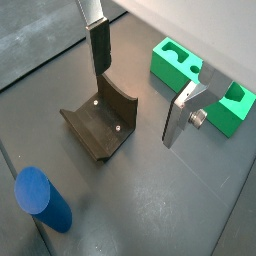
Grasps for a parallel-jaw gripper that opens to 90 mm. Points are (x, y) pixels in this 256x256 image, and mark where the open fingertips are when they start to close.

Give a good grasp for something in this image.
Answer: [[23, 221], [60, 178]]

